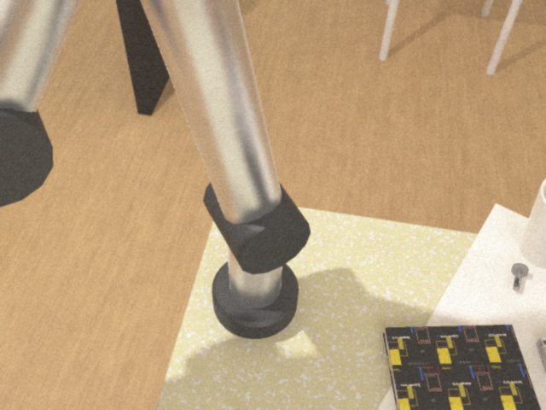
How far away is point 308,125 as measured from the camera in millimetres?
1837

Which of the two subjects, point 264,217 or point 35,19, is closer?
point 35,19

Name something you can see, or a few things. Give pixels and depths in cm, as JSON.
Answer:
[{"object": "bolt", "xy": [519, 274], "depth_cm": 68.9}]

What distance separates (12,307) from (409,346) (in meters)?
1.093

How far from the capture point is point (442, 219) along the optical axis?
1604mm

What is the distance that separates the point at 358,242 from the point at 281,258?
0.211m

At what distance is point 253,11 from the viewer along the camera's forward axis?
2257 mm

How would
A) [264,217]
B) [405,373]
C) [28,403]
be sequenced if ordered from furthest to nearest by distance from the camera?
[28,403] > [405,373] > [264,217]

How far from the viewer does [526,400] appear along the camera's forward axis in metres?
0.588

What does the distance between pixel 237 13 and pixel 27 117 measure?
0.466ft

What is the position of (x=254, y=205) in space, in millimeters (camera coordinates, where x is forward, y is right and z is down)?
(487, -16, 0)

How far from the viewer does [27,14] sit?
297 millimetres

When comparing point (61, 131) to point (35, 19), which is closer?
point (35, 19)

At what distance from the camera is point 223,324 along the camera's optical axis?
2.096 feet

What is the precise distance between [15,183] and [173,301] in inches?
42.41

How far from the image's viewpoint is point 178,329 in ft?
4.474

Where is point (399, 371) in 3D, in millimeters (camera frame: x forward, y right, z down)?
(605, 133, 174)

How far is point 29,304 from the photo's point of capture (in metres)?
1.395
